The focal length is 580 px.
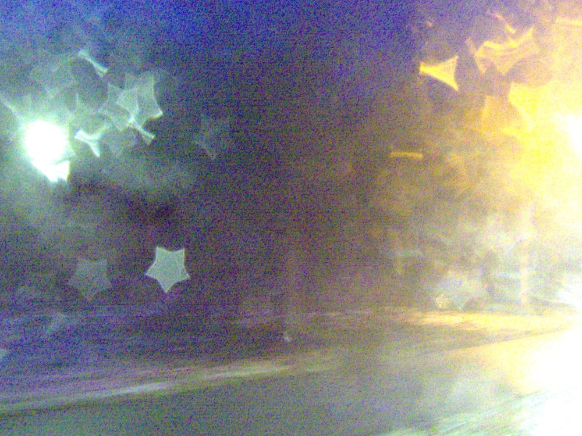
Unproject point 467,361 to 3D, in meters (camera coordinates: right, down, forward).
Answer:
(2.44, 1.96, 8.56)

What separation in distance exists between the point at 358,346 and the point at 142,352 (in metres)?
3.54

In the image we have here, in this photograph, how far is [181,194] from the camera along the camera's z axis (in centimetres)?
2089

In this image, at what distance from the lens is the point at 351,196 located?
2334 centimetres

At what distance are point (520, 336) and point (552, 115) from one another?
9079 mm

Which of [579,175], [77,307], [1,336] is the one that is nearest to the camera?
[1,336]

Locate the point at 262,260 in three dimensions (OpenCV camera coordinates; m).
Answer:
(-0.97, 1.36, 19.21)

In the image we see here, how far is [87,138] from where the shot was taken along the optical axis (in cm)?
4252

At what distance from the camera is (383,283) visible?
19940 millimetres

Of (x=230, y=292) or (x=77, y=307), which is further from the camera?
(x=230, y=292)

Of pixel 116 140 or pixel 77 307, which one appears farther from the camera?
pixel 116 140

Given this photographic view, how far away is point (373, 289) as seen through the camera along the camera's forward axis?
1935cm

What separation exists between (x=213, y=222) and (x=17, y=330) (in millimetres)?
8409

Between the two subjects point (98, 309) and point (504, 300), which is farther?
point (504, 300)

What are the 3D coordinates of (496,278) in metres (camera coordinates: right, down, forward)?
(8.15, 2.41, 25.01)

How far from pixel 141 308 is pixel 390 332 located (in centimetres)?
651

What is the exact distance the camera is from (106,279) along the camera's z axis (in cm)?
1611

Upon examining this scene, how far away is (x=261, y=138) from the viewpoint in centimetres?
1219

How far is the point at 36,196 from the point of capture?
747 inches

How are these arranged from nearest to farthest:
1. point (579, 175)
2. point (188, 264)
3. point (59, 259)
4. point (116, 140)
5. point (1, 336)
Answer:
point (1, 336) < point (59, 259) < point (188, 264) < point (579, 175) < point (116, 140)

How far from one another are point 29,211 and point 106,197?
262 centimetres

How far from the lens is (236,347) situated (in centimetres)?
1028

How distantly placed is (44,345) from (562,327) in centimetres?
1094
